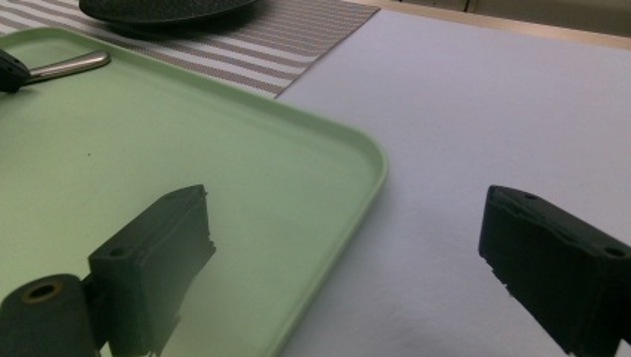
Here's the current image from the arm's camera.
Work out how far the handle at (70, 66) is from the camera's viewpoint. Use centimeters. The depth is 26.5 cm.
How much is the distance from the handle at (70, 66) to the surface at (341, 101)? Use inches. Somewhere around 8.9 in.
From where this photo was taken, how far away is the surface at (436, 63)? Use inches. 10.9 in or so.
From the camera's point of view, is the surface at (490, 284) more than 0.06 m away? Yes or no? yes
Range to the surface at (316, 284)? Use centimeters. The surface at (316, 284) sits about 13.3 cm away.
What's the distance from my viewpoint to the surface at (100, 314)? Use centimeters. It's 6.0 cm away.
